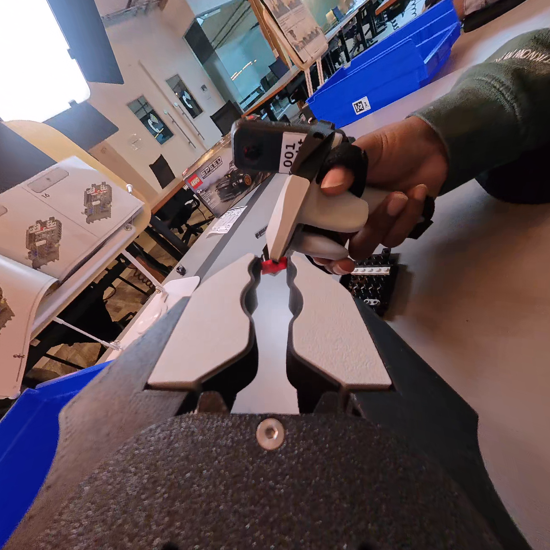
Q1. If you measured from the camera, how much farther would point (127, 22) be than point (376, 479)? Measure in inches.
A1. around 161.7 inches

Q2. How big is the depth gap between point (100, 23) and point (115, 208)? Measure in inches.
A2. around 2.4 inches

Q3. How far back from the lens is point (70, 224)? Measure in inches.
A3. around 13.6 inches

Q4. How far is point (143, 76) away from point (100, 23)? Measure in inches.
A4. around 218.3 inches

